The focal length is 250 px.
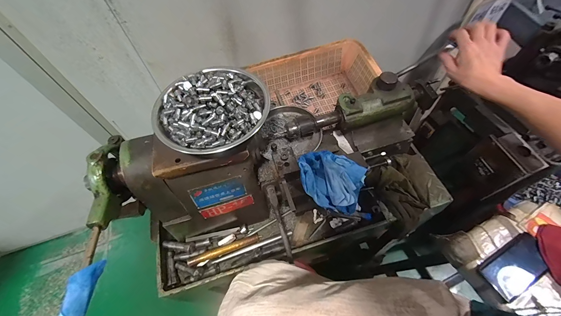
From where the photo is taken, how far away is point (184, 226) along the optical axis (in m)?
0.566

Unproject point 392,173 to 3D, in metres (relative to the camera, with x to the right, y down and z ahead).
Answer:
(0.261, 0.036, 0.584)

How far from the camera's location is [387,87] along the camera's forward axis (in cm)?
48.9

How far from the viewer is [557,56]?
1.737 feet

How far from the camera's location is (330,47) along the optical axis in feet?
2.471

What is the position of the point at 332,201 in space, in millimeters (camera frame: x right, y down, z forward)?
(87, 74, 425)

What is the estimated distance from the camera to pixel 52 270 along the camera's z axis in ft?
4.036

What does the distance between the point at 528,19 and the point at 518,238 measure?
2.307ft

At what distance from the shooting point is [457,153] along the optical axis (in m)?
1.096

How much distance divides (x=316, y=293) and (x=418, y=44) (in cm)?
117.4

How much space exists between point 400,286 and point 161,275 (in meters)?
0.473

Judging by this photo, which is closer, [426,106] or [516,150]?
[426,106]

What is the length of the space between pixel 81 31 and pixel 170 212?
516 mm

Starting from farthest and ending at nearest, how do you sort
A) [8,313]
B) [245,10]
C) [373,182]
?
1. [8,313]
2. [245,10]
3. [373,182]

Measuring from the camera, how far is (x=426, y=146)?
116.9cm

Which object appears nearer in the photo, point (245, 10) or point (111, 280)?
point (245, 10)

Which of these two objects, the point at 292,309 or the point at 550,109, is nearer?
the point at 292,309

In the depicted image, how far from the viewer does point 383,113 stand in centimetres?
49.2

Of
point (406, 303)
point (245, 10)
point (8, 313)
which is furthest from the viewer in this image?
point (8, 313)

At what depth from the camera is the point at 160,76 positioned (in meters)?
0.771

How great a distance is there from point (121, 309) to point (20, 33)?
111.0 cm

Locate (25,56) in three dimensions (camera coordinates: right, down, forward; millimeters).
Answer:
(-631, -252, 621)

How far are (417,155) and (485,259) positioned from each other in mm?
266
